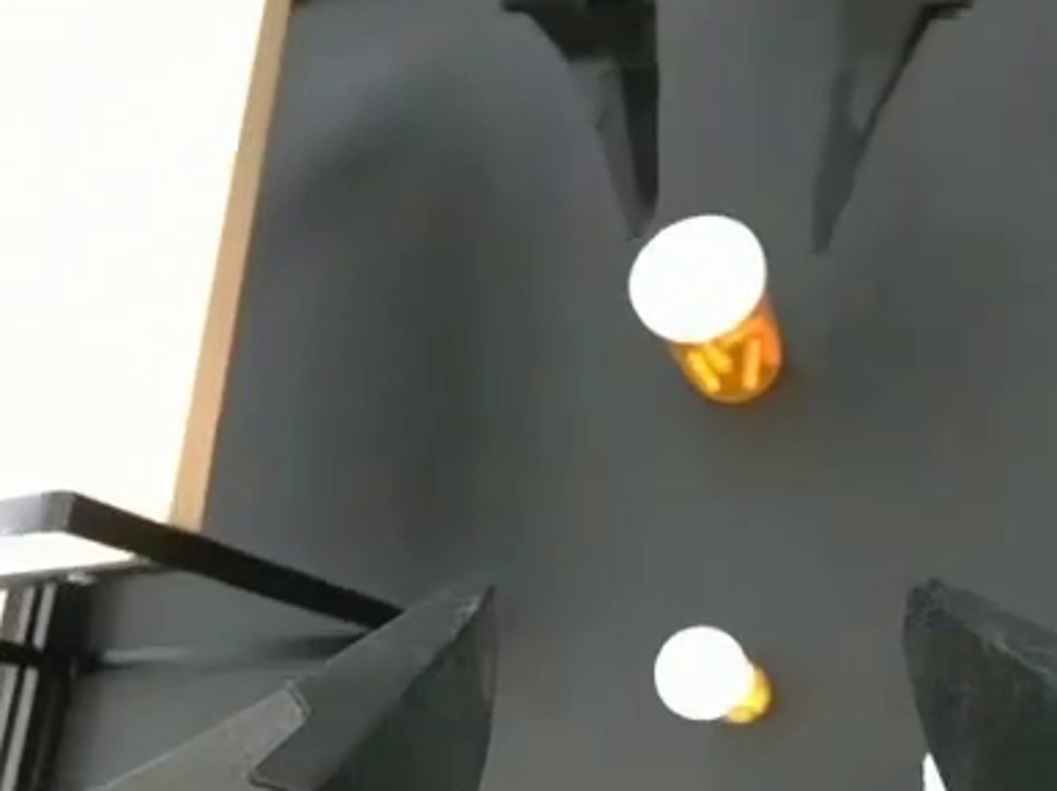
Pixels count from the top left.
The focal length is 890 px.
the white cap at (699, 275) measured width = 5 cm
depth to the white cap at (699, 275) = 30 cm
